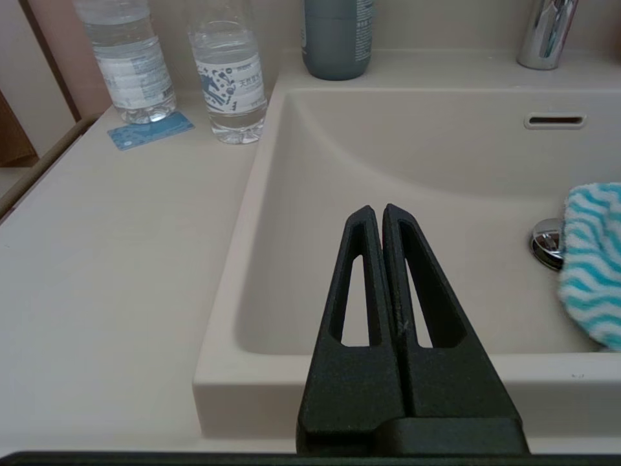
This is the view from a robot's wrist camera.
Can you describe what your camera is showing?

My black gripper is held over a pale sink with a teal-and-white striped cloth in it, and bottles stand along the back of the sink and the counter to its left.

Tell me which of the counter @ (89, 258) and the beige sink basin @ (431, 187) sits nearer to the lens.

the counter

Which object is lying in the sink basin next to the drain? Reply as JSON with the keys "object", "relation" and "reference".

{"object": "striped cloth", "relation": "in", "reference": "sink basin"}

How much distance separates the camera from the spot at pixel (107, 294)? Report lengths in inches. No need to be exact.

12 inches

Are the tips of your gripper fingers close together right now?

Yes, they are.

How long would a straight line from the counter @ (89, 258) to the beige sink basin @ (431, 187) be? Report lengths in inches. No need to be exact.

13 inches

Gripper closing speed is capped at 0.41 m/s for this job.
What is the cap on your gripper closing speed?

My gripper closing speed is capped at 0.41 m/s.

